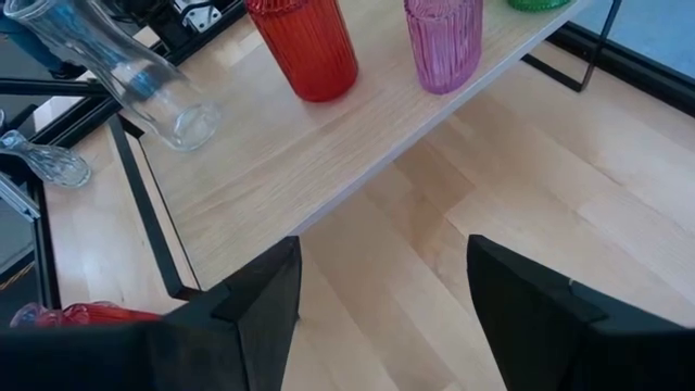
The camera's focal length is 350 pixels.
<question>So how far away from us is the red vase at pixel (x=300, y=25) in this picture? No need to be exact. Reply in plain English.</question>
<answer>Looking through the camera, the red vase at pixel (x=300, y=25) is about 23 cm away.</answer>
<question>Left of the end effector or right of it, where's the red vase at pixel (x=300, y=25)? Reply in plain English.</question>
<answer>To grasp the red vase at pixel (x=300, y=25), the jaws have to slide left.</answer>
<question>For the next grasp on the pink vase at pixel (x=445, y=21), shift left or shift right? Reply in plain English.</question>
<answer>From the hand's current position, the pink vase at pixel (x=445, y=21) is to the right.</answer>
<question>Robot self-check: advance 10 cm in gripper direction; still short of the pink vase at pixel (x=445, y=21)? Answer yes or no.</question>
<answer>yes</answer>
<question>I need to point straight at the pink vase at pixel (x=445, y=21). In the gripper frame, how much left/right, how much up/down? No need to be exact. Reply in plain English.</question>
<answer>The sideways and vertical offset from the gripper's axis to the pink vase at pixel (x=445, y=21) is 5 cm right and 8 cm up.</answer>
